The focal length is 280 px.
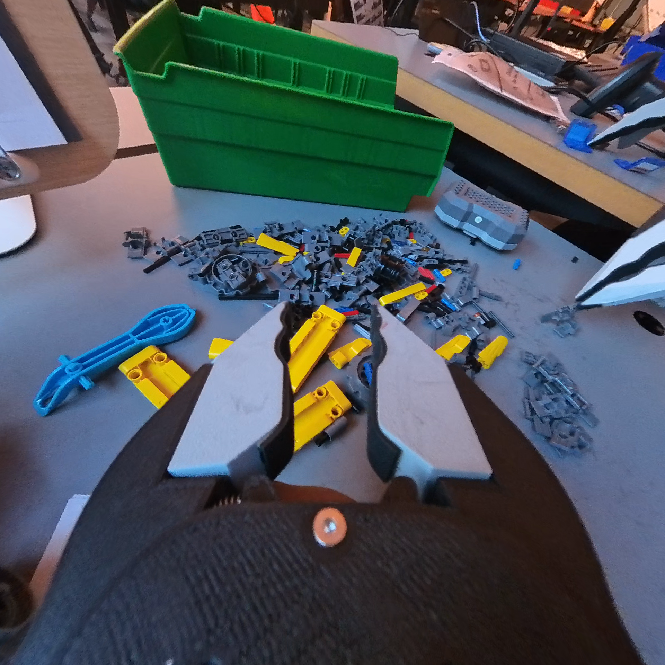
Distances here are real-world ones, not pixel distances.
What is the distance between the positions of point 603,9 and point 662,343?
6.63 metres

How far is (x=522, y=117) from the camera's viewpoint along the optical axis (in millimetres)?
405

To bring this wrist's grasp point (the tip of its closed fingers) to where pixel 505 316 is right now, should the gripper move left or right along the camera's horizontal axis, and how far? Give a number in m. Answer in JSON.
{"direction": "right", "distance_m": 0.172}

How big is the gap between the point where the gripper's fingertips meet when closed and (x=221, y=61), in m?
0.41

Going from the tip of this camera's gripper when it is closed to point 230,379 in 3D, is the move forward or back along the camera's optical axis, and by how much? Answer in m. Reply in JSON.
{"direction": "back", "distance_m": 0.066}

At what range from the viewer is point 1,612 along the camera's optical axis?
101 mm

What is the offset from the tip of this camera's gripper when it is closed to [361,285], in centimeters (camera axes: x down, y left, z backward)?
(-2.7, -2.6, -9.4)

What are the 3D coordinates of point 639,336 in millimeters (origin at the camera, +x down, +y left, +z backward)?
(4, -332, -302)

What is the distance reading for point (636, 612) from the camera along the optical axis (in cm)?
15.7

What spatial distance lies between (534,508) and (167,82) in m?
0.32

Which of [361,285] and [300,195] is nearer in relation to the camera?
[361,285]

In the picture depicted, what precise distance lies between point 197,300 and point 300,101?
0.19 m

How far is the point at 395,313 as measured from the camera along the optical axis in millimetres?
240

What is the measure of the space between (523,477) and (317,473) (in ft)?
0.42

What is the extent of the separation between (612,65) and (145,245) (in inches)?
48.71

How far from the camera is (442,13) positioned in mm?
626

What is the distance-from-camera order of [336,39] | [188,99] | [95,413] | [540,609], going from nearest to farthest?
1. [540,609]
2. [95,413]
3. [188,99]
4. [336,39]

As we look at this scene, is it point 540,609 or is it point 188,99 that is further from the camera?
point 188,99

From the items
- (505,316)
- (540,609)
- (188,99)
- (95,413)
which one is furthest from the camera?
(505,316)

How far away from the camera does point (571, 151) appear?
1.183 ft

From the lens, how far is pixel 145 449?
0.219ft

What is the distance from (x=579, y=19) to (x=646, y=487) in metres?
6.28

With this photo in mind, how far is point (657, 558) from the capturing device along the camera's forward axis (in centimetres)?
17.6

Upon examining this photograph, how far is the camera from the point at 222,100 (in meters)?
0.23

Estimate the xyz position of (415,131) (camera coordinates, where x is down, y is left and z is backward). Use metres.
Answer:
(-0.190, -0.078, -0.265)

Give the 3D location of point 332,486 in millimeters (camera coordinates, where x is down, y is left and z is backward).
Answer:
(90, 0, -163)

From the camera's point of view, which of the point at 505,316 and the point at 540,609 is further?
the point at 505,316
